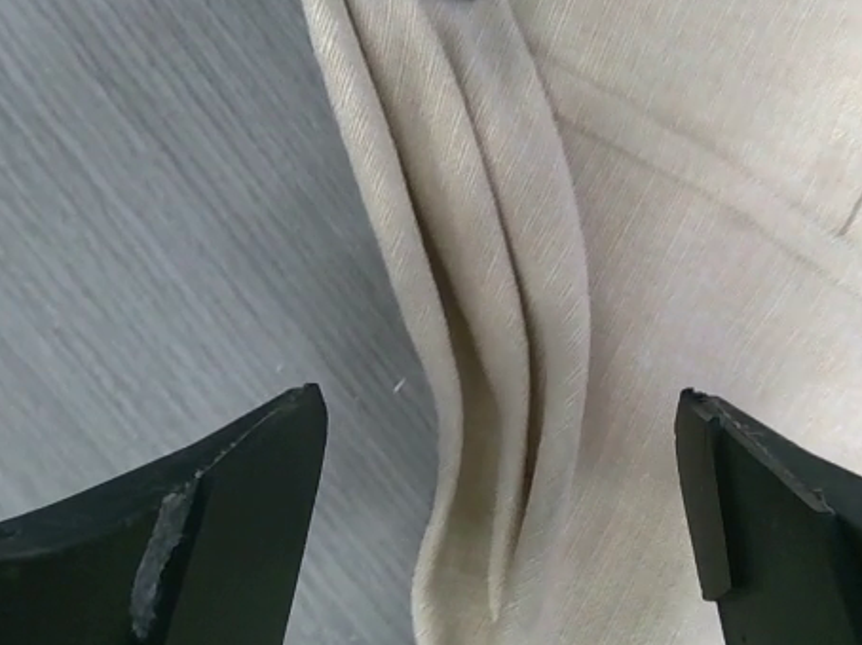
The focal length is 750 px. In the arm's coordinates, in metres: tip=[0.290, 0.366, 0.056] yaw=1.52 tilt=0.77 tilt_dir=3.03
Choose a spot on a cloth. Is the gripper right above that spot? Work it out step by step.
Cloth: at (764, 141)
Where the gripper would land: (496, 386)
Offset right in the image ≈ 0.065 m
Offset up in the image ≈ 0.059 m
Image right, in the arm's axes = (cos(yaw), sin(yaw)) = (cos(1.52), sin(1.52)) = (0.051, 0.999)
Image up, in the arm's axes = (-sin(yaw), cos(yaw)) = (-0.999, 0.051)
Move = offset right * image right + offset up * image up = 0.065 * (0.051, 0.999) + 0.059 * (-0.999, 0.051) = (-0.056, 0.068) m
Goal = tip + move = (0.290, 0.366) + (-0.056, 0.068) = (0.234, 0.434) m
Length of the move = sqrt((-0.056)^2 + 0.068^2) = 0.088 m
Lined up (within 0.02 m)? 0.088 >= 0.02, so no
